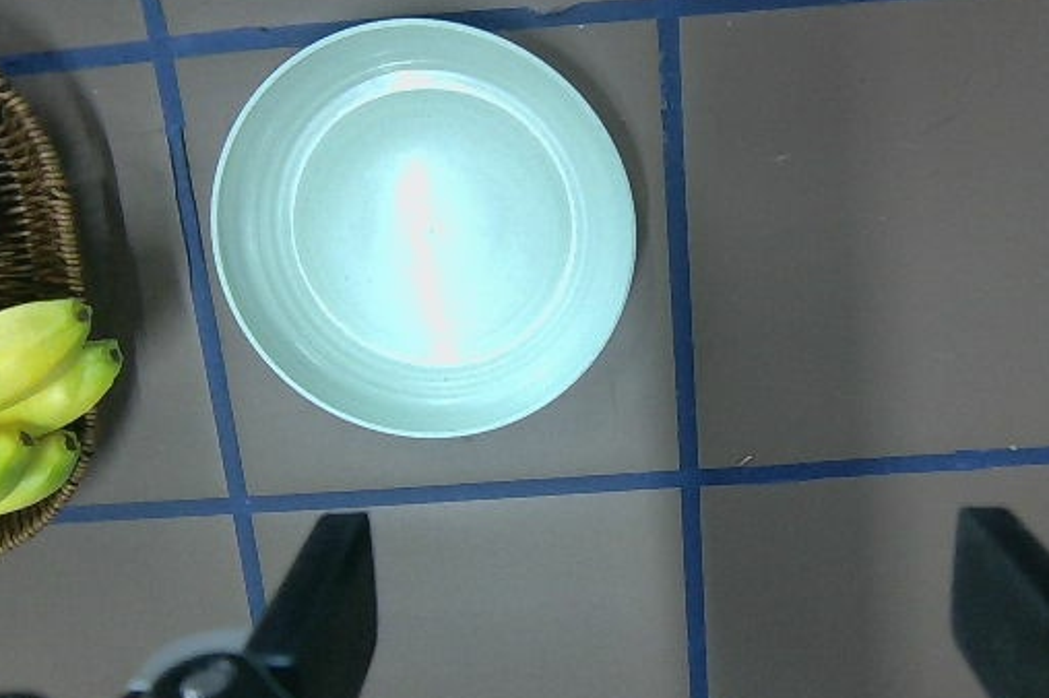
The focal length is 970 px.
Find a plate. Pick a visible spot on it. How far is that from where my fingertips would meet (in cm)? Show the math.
Where the fingertips would meet: at (662, 530), depth ~ 15.9 cm
Plate: at (426, 211), depth ~ 46.2 cm
Ahead = object depth - fingertip depth = 46.2 - 15.9 = 30.3 cm
Right of the fingertips ~ -9.1 cm
Down from the fingertips ~ -7.9 cm
Total distance = sqrt(ahead**2 + right**2 + down**2) = sqrt(30.3**2 + (-9.1)**2 + (-7.9)**2) = 32.6 cm
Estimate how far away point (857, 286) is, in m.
0.48
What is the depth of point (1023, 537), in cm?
13.2
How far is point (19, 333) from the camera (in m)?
0.39
